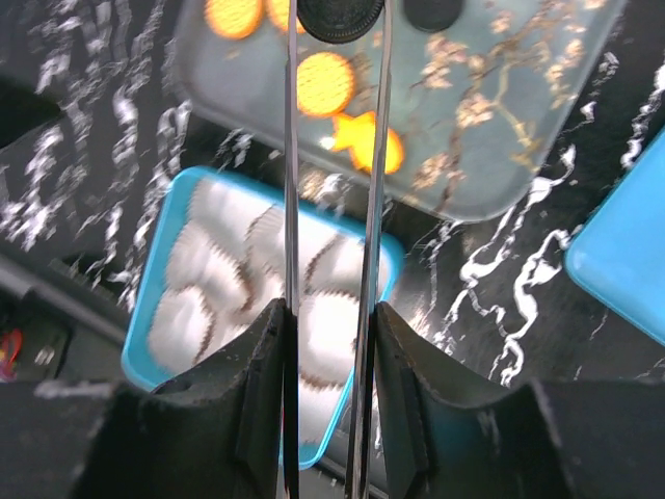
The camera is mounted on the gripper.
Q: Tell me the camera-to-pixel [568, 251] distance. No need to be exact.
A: 29 centimeters
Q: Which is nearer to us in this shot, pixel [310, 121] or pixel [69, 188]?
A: pixel [310, 121]
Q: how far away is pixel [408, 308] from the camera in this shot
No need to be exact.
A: 33 centimeters
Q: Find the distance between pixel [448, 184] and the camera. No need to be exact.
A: 31 centimeters
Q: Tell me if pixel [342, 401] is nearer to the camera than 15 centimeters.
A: no
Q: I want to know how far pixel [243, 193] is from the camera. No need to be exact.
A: 34 centimeters
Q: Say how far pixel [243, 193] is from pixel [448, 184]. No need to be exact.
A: 16 centimeters
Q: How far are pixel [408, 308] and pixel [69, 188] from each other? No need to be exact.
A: 35 centimeters
